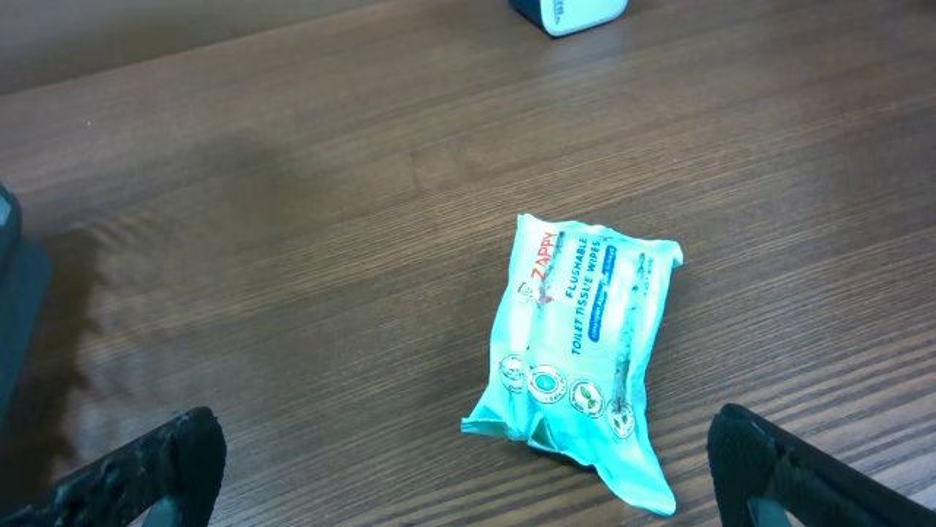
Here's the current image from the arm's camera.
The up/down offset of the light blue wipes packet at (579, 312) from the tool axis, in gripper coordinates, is 2.9 centimetres down.
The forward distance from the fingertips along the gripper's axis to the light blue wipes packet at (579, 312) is 9.2 centimetres.
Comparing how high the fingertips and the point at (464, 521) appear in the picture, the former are higher.
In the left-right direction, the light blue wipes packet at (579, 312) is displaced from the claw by 4.5 centimetres right.
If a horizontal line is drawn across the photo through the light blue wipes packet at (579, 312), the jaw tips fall below it.
